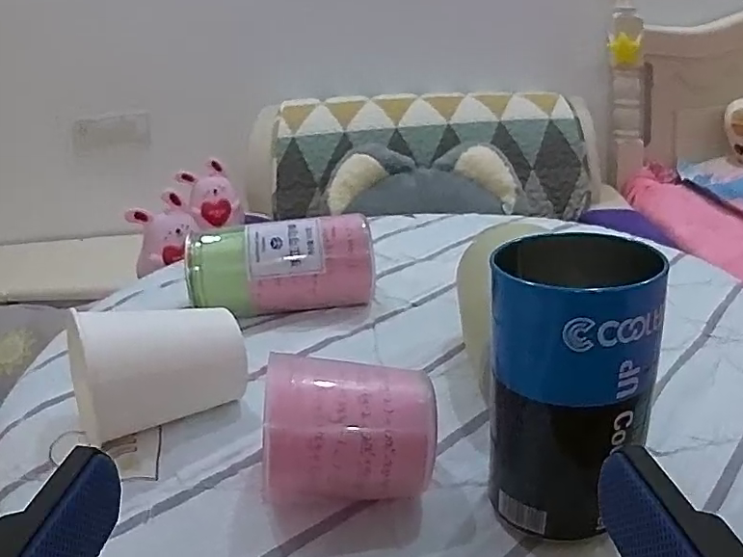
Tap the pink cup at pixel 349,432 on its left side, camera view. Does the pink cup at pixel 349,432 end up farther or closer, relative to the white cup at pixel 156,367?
farther
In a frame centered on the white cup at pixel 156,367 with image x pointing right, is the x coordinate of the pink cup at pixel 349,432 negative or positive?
positive
